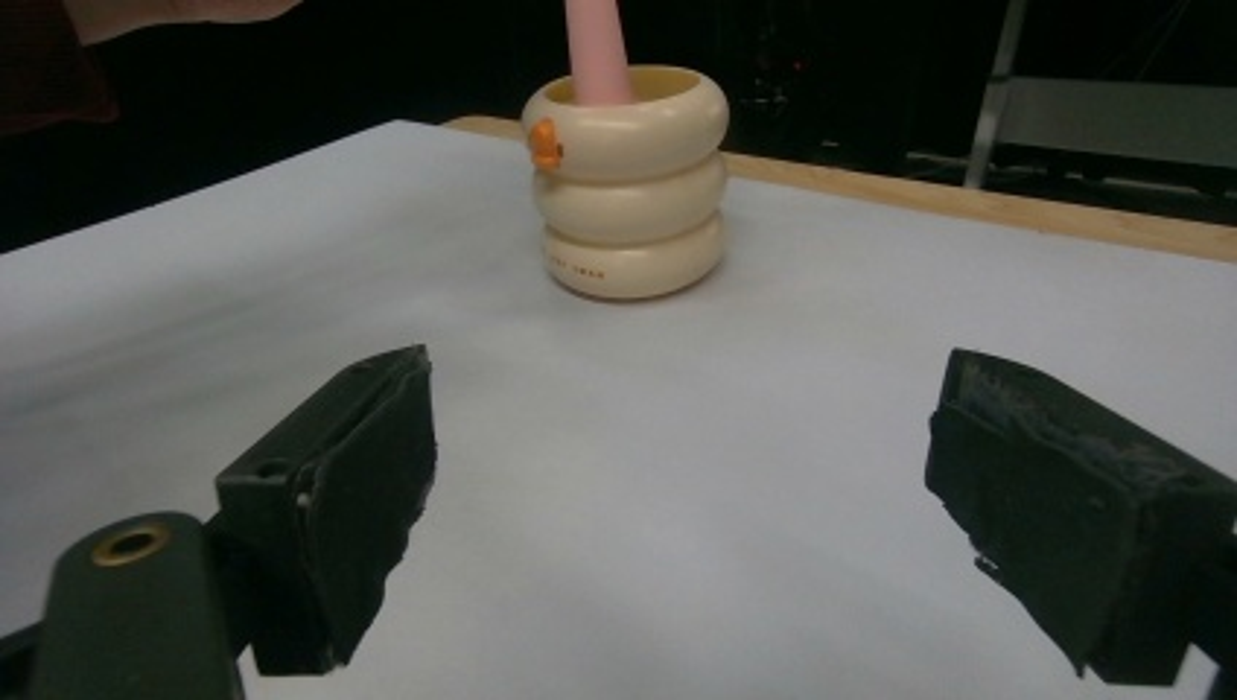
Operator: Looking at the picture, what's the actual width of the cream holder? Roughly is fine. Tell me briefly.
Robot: Around 10 cm across.
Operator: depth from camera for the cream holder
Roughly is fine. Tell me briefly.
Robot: 29 cm or so.
